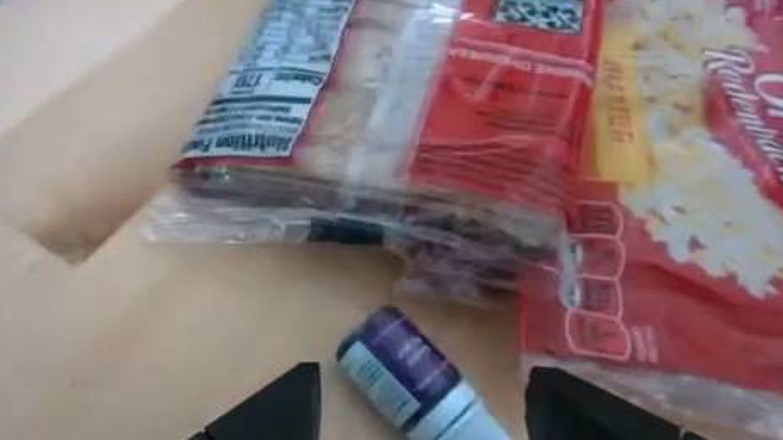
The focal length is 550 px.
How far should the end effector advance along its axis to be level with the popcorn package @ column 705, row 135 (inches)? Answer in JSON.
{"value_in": 2.1}
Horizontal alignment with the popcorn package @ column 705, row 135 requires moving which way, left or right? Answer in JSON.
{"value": "right"}
